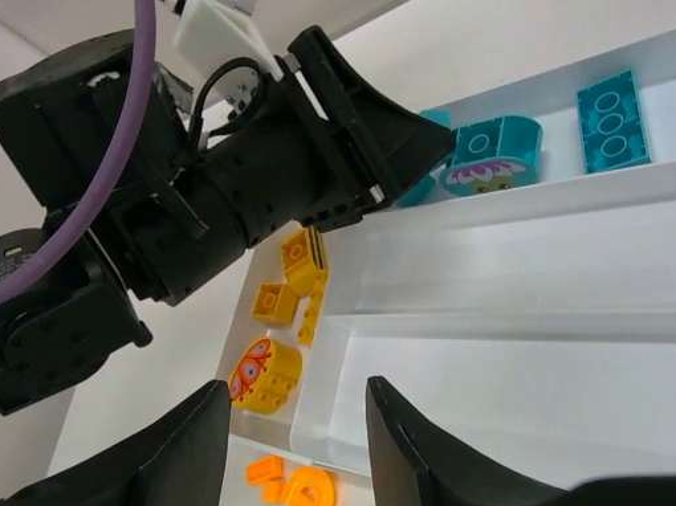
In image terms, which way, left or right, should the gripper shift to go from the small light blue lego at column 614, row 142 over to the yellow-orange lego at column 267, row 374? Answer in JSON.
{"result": "left"}

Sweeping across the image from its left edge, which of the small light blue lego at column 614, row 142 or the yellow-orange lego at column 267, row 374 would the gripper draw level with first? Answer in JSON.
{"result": "the yellow-orange lego"}

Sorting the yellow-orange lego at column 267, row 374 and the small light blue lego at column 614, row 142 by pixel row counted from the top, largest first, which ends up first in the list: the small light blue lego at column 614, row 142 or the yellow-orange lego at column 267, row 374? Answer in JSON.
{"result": "the yellow-orange lego"}

